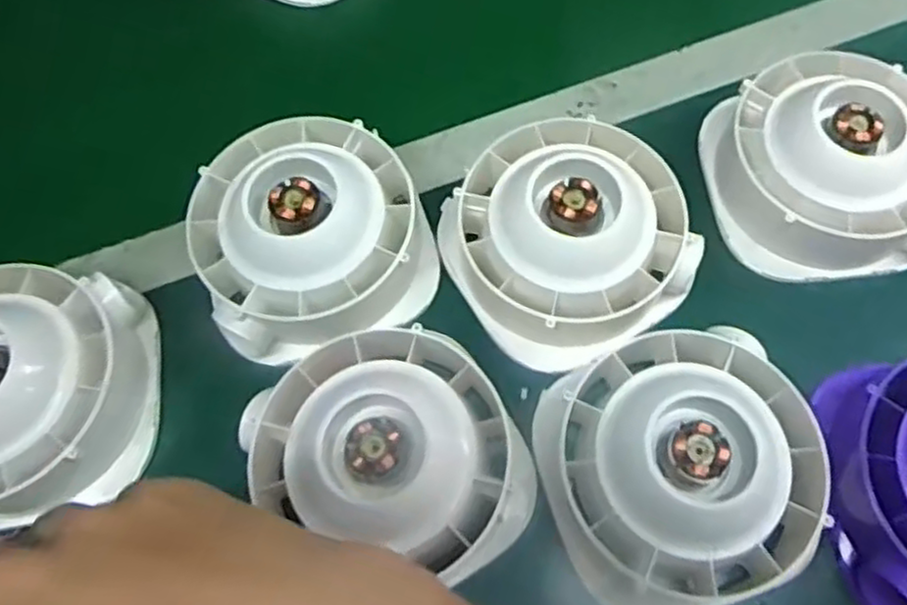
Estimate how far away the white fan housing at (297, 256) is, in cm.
43.1
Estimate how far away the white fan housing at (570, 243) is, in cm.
42.6
